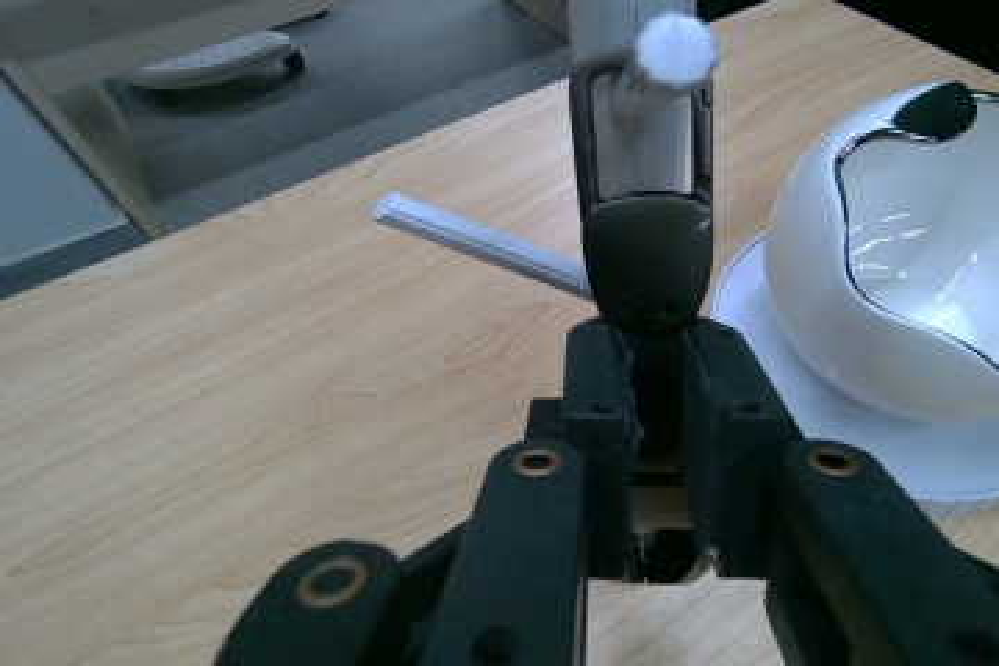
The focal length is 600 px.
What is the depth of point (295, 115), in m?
1.532
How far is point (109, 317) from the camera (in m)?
0.330
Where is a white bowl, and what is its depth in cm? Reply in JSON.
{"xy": [958, 234], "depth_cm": 27.3}
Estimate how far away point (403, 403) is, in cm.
28.6
